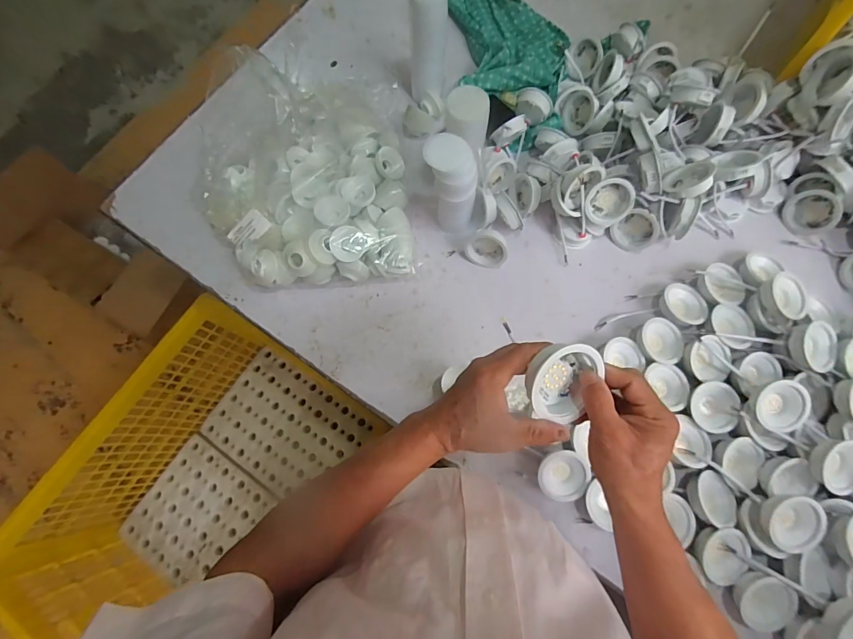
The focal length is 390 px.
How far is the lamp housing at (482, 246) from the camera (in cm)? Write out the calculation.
Opposite edges: (462, 249), (507, 249)
Actual size ≈ 7.6 cm
Size in the image = 507 - 462 = 45 px
Distance = focal length * actual size / size in the image = 390 * 7.6 / 45 = 65.9 cm
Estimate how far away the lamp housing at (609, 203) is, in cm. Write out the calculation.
Opposite edges: (584, 202), (634, 202)
Actual size ≈ 8.0 cm
Size in the image = 634 - 584 = 50 px
Distance = focal length * actual size / size in the image = 390 * 8.0 / 50 = 62.4 cm
